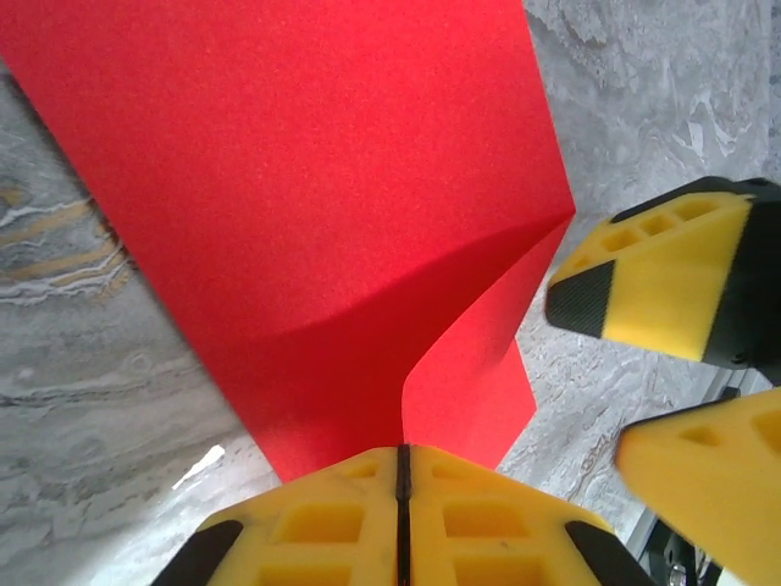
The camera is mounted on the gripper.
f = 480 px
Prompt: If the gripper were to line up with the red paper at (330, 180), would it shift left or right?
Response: Left

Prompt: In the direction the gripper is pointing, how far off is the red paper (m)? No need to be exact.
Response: Around 0.04 metres

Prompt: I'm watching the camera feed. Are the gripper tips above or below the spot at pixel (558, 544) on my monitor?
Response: Above

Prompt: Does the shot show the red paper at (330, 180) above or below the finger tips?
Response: Above

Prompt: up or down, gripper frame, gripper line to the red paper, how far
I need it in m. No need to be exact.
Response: 0.05 metres up

